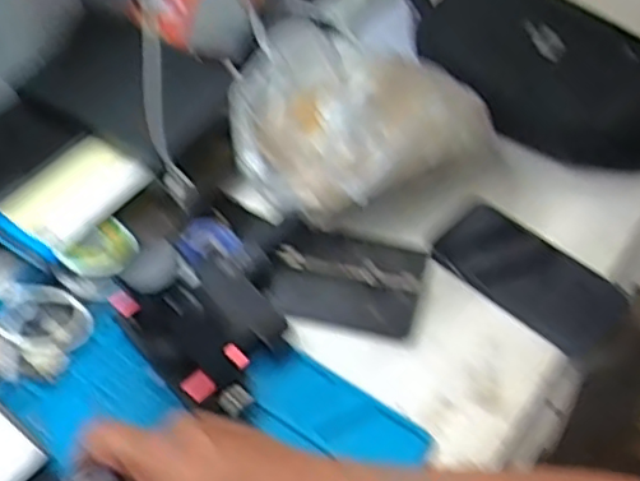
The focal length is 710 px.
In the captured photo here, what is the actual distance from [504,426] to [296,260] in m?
0.19

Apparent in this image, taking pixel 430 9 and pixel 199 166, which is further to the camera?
pixel 430 9

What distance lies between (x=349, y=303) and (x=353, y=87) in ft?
0.60

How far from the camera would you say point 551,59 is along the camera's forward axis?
0.64m

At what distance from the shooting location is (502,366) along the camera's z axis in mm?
502

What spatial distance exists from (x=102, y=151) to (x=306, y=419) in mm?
263

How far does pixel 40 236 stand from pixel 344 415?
24.9cm

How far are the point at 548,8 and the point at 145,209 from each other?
40.2 cm

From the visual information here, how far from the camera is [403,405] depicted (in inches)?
19.04

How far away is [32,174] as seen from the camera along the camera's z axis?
0.55 m

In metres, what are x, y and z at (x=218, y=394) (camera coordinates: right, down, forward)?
(-0.065, 0.099, 0.459)

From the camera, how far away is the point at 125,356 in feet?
1.64

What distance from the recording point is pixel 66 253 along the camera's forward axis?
516 millimetres

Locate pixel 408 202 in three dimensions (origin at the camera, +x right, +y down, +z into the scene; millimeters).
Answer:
(73, -31, 585)

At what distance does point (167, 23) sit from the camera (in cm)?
66.7

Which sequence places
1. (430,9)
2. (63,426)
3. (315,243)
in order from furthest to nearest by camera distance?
(430,9) → (315,243) → (63,426)

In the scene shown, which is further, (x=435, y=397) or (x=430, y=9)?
(x=430, y=9)

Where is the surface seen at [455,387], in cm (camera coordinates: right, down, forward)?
(9.5, 10.2, 49.4)

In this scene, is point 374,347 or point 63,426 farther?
point 374,347

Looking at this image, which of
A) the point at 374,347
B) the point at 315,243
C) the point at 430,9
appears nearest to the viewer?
the point at 374,347

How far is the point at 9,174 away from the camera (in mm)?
553

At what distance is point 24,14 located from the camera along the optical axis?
589 millimetres

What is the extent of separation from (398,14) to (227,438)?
0.55 m
